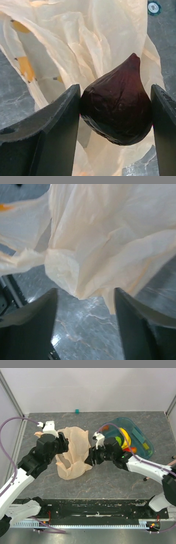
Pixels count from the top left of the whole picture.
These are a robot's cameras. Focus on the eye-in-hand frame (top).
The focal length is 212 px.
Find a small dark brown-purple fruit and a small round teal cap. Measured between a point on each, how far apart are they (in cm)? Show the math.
Small dark brown-purple fruit: pixel (117, 103), depth ~ 13.0 cm
Small round teal cap: pixel (153, 8), depth ~ 49.6 cm
Offset in the image plane ~ 17.6 cm
Depth offset = 49.6 - 13.0 = 36.6 cm
Total distance = sqrt(offset in the image plane**2 + depth offset**2) = sqrt(17.6**2 + 36.6**2) = 40.6 cm
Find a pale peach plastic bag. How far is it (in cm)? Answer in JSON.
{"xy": [75, 29], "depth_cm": 33.7}
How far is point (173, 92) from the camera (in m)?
0.454
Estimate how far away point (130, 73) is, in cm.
14.5
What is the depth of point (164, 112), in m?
0.108
